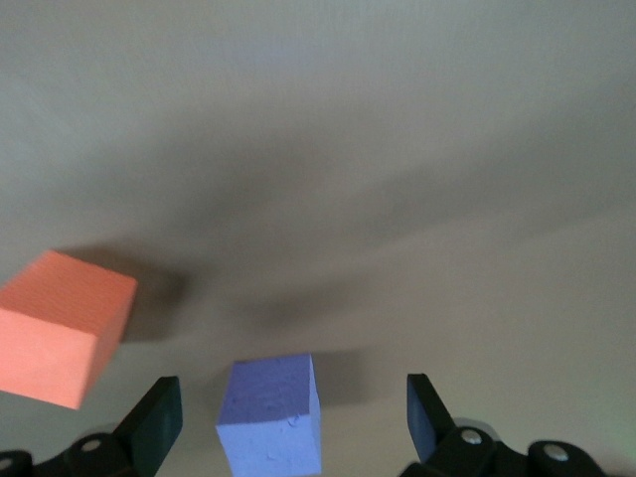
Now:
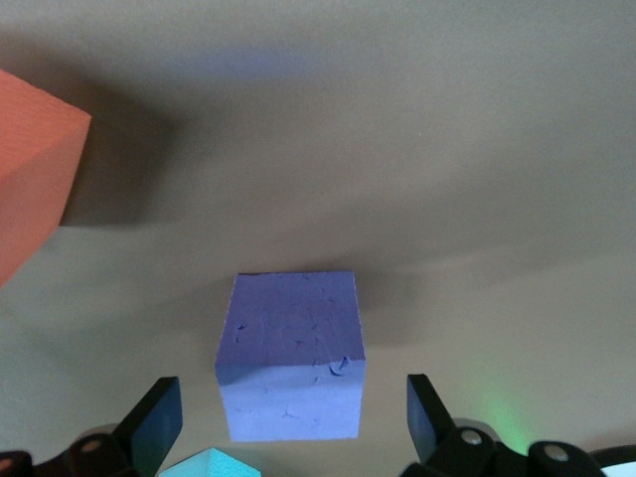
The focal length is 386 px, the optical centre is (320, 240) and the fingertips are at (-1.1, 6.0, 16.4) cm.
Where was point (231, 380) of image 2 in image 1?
[228, 436]
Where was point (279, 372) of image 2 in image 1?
[257, 428]
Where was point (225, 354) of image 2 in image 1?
[223, 419]
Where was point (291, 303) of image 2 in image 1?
[266, 380]
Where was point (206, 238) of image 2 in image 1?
[210, 341]
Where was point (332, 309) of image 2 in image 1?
[292, 382]
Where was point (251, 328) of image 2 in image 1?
[240, 400]
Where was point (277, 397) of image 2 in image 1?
[259, 446]
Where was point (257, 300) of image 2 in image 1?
[245, 380]
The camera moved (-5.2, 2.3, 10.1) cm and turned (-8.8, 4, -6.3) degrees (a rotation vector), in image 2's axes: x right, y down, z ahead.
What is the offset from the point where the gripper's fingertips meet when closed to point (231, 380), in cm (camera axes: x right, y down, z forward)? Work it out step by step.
Match in image 1: (228, 436)
Lens distortion: small
Corrected for the turn = (228, 436) rotated by (8.8, -4, 6.3) degrees = (188, 358)
Disparity in x = 188 − 231 = -43 px
Pixels from centre = 188 − 320 = -132 px
Depth = (focal length × move right − pixels from centre × move ahead) ÷ disparity = (386 × (-5.2) − (-132) × 10.1) ÷ (-43) = (-2007.2 − (-1333.2)) ÷ (-43) = -674 ÷ (-43) = 15.7 cm
Right of the camera = (x − centre x) × depth ÷ focal length = (231 − 320) × 15.7 ÷ 386 = -3.6 cm
Down from the camera = (y − centre y) × depth ÷ focal length = (380 − 240) × 15.7 ÷ 386 = 5.7 cm
From the fingertips = (right, down, depth) − fingertips = (-3.6, 5.7, 15.7) − (-1.1, 6.0, 16.4) = (-2.5, -0.3, -0.7) cm
Would closing now pinch that exact spot? maybe
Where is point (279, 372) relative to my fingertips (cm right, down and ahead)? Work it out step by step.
Match in image 1: (257, 428)
Lens distortion: small
Corrected for the turn = (257, 428) rotated by (8.8, -4, 6.3) degrees = (217, 353)
Disparity in x = 217 − 279 = -62 px
Pixels from centre = 217 − 320 = -103 px
Depth = (focal length × move right − pixels from centre × move ahead) ÷ disparity = (386 × (-5.2) − (-103) × 10.1) ÷ (-62) = (-2007.2 − (-1040.3)) ÷ (-62) = -966.9 ÷ (-62) = 15.6 cm
Right of the camera = (x − centre x) × depth ÷ focal length = (279 − 320) × 15.6 ÷ 386 = -1.7 cm
Down from the camera = (y − centre y) × depth ÷ focal length = (372 − 240) × 15.6 ÷ 386 = 5.3 cm
From the fingertips = (right, down, depth) − fingertips = (-1.7, 5.3, 15.6) − (-1.1, 6.0, 16.4) = (-0.6, -0.7, -0.8) cm
Would closing now pinch that exact spot? yes
